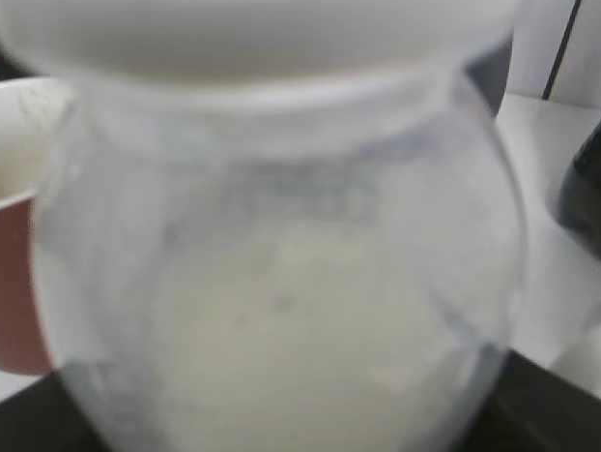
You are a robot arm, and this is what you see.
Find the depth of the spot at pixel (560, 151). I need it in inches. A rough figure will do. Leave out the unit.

11

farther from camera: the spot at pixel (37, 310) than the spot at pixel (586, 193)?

No.

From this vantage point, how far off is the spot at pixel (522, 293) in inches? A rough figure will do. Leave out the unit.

8

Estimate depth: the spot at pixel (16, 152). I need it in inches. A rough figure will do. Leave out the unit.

7

